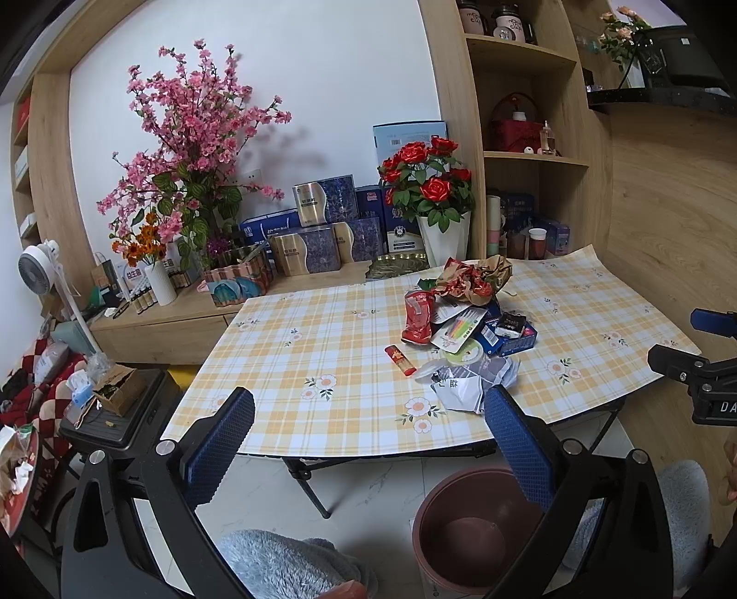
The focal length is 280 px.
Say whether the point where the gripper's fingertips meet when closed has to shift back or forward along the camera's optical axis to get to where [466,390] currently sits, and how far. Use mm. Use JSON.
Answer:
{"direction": "forward", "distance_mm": 240}

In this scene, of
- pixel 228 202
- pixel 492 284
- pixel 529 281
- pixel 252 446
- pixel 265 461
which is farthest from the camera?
pixel 228 202

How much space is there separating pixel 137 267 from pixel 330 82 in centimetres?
130.9

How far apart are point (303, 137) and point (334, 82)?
0.872 feet

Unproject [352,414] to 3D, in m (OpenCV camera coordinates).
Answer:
(-0.022, 0.170, 0.426)

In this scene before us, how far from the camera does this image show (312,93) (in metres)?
0.872

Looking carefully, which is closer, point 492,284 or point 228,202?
point 492,284

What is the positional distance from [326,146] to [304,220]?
1.082ft

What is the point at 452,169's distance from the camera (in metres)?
0.752

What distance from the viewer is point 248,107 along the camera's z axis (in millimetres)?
891

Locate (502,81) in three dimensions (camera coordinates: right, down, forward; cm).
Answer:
(54.3, -90.0, 76.6)

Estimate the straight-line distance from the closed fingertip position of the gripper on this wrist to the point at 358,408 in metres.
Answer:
0.330

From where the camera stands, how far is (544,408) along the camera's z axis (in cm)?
36.0

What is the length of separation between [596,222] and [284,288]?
1141 mm

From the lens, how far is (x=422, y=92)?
33.93 inches

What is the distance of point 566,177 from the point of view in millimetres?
769

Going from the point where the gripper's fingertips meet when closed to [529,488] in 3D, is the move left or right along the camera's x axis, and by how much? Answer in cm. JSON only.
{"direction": "right", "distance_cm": 5.2}

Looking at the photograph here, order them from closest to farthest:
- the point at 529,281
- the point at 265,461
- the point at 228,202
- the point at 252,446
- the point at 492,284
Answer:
1. the point at 252,446
2. the point at 492,284
3. the point at 529,281
4. the point at 265,461
5. the point at 228,202

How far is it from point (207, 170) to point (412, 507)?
1.310 meters

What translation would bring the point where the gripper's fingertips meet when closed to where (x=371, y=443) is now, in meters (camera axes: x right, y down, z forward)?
(0.007, 0.161, 0.242)

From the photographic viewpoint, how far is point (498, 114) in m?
0.810

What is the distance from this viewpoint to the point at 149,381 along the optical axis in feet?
2.780

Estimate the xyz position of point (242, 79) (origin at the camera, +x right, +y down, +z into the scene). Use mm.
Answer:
(-521, -955, 818)

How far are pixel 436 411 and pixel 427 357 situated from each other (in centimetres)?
13.0

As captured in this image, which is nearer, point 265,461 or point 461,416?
point 461,416

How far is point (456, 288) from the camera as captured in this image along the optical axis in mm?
490

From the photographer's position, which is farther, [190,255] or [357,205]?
[190,255]
